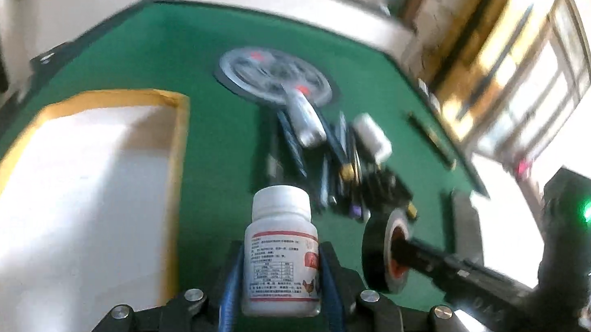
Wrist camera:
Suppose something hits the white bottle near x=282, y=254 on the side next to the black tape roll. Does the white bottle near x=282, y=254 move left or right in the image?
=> left
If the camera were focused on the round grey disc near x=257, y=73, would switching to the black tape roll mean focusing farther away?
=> no
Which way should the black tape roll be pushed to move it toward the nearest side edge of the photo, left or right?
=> right
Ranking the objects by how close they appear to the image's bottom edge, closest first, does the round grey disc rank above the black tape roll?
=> no
